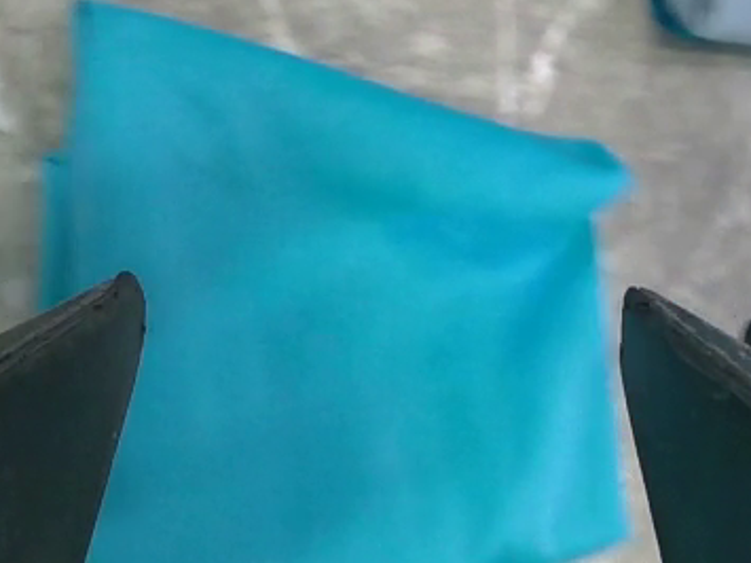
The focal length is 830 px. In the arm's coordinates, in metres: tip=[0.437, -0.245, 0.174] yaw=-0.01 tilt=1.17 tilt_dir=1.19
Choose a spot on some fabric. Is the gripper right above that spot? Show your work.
Fabric: at (369, 432)
Where the gripper would land: (77, 308)
Offset right in the image ≈ 0.104 m
Offset up in the image ≈ -0.044 m
Image right, in the arm's axes = (cos(yaw), sin(yaw)) = (cos(-0.01), sin(-0.01)) = (1.000, -0.010)
Image up, in the arm's axes = (-sin(yaw), cos(yaw)) = (0.010, 1.000)
Move = offset right × image right + offset up × image up = 0.104 × (1.000, -0.010) + (-0.044) × (0.010, 1.000) = (0.104, -0.045) m
New position = tip + move = (0.437, -0.245) + (0.104, -0.045) = (0.541, -0.290) m
Length of the move = √(0.104² + (-0.045)²) = 0.113 m
Lined up (within 0.02 m)? 0.113 ≥ 0.02, so no
